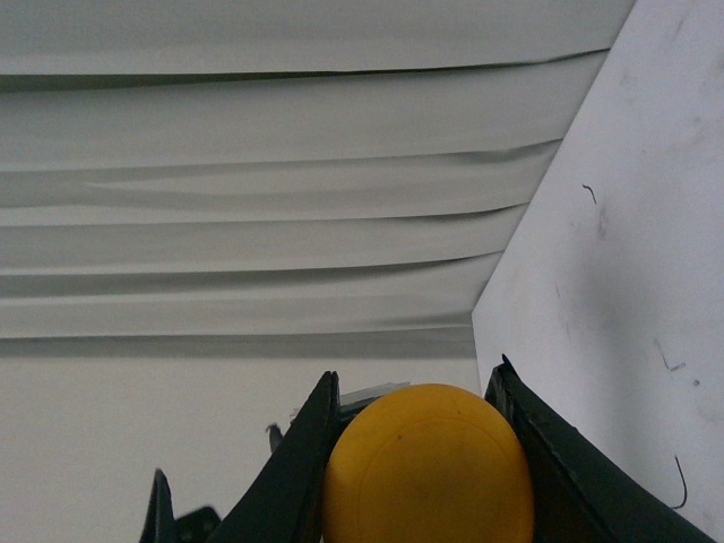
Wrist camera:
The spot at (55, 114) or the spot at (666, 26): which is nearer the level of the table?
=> spot at (666, 26)
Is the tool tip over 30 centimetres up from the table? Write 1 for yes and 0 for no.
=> 0
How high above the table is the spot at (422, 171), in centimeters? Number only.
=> 15.6
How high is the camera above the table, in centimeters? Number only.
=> 23.5
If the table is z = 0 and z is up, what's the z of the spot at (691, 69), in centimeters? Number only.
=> 0.0
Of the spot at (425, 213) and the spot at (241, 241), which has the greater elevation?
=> spot at (241, 241)
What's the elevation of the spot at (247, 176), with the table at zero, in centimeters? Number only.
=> 34.8
